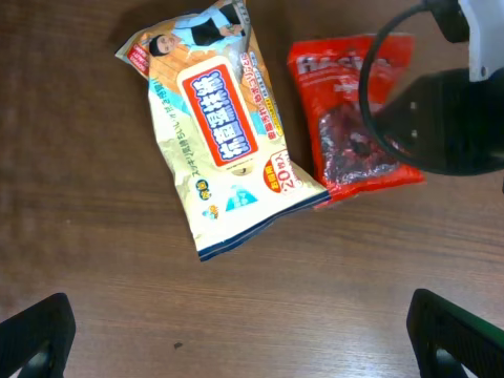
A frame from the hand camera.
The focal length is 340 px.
(1) So is the red candy bag located at 355,168 left of the fingers, or right of them? Use a full sentence.
Solution: For alignment with the red candy bag located at 355,168, the direction of travel is right.
(2) find the forward offset of the red candy bag located at 355,168 from the fingertips along the tool axis
Use a full sentence.
Solution: The remaining forward travel before the fingers are even with the red candy bag located at 355,168 is 226 mm.
